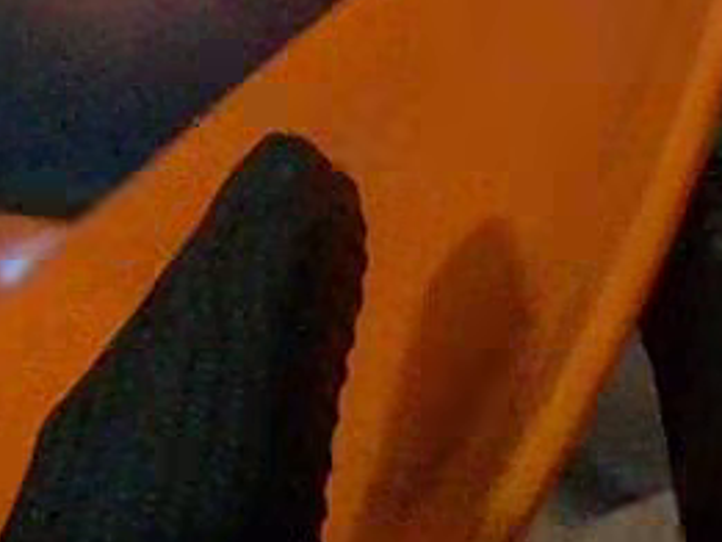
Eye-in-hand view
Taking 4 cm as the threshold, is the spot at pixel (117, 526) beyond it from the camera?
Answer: yes
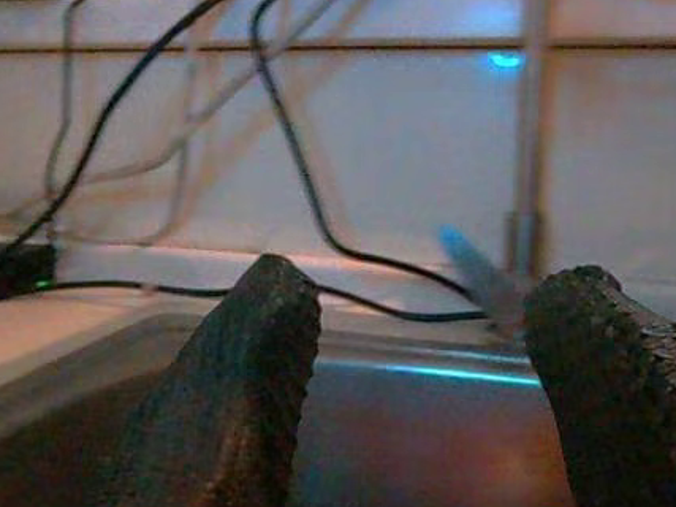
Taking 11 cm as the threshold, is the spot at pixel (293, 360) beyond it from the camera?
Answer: no
